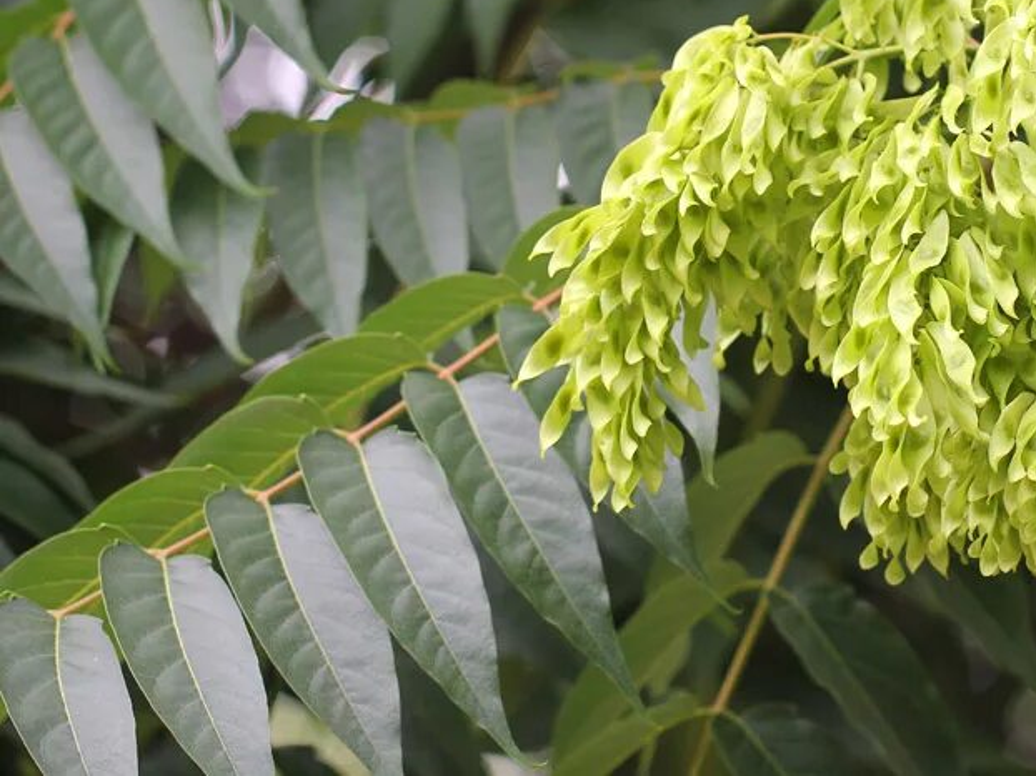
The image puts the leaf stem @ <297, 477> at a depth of 32.2 inches.
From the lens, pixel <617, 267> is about 28.0 inches away.
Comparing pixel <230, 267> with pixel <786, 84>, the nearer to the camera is pixel <786, 84>.
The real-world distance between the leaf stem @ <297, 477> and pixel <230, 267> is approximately 5.6 inches.
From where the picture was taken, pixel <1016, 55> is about 27.5 inches away.
